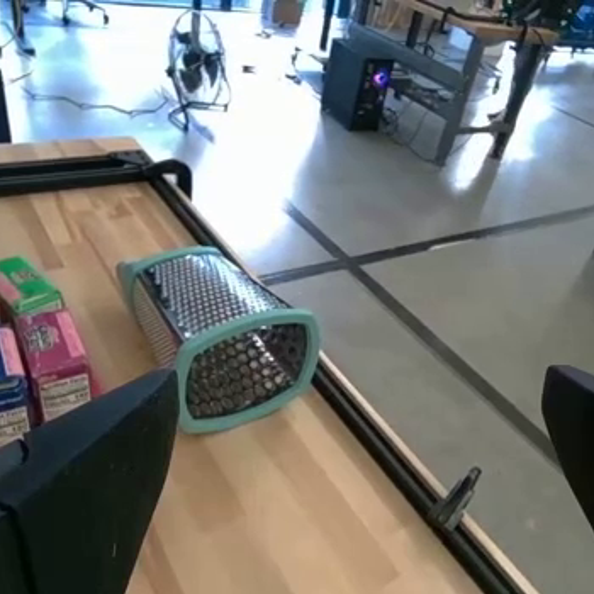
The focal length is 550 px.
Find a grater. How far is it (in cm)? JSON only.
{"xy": [192, 291], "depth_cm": 54.9}
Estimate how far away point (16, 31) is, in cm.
364.0
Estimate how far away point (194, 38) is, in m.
3.323
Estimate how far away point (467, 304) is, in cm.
235.6
